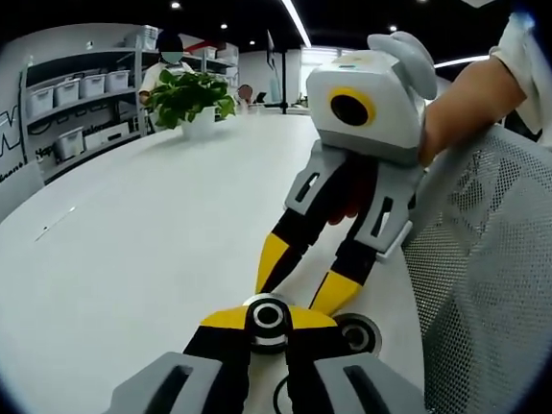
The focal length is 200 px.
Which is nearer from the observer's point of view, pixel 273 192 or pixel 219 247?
pixel 219 247

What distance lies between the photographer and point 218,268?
0.581 ft

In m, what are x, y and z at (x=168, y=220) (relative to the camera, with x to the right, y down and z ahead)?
(-0.143, 0.017, 0.243)

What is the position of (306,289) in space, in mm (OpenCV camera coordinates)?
(26, 69, 159)

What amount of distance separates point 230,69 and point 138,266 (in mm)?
4923

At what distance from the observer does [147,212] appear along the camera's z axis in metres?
0.259

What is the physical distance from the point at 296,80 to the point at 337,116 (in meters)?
5.735

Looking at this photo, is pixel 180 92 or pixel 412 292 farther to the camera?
pixel 180 92

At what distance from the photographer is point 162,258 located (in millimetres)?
182

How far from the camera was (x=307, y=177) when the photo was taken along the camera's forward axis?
154 millimetres

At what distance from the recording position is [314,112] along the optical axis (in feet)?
0.403

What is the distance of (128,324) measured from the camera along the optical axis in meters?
0.111

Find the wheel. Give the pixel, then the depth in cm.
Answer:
(269, 319), 11.8 cm

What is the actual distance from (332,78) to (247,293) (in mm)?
163

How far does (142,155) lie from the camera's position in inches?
23.16

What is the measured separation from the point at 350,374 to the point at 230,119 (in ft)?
4.921

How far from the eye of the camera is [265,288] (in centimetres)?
14.0

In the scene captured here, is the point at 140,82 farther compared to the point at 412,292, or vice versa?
the point at 140,82
